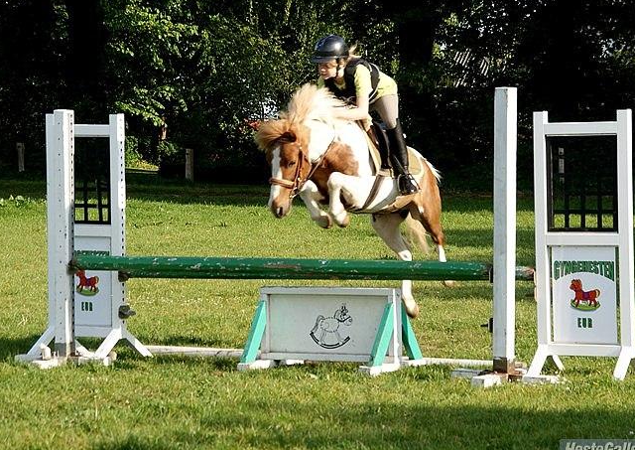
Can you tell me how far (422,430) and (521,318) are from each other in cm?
963

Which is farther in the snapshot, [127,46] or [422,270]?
[127,46]

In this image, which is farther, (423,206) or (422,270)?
(423,206)

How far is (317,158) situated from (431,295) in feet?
25.1

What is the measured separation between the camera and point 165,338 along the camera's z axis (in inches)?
694

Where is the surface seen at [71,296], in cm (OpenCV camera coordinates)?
(-165, 48, 1528)

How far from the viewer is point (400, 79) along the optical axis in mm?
52084

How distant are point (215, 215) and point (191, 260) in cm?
2784

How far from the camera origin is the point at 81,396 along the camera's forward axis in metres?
12.4

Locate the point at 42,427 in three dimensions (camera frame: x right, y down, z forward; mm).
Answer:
(-1289, 947, 10638)

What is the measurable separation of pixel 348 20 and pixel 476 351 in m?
40.6

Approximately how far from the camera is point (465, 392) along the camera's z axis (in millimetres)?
12746

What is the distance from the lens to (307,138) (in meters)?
15.3

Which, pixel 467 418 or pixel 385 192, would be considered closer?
pixel 467 418

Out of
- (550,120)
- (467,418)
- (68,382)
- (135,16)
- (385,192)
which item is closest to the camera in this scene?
(467,418)

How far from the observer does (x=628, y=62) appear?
5411 centimetres

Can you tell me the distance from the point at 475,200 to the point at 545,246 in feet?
112

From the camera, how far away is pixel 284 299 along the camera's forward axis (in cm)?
1510

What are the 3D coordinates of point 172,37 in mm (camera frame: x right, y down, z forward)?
(-4470, -5767, 69823)

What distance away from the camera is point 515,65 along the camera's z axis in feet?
178

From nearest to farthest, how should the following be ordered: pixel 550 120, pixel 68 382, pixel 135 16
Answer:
pixel 68 382
pixel 550 120
pixel 135 16

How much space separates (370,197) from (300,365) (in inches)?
73.1

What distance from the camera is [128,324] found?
19.2m
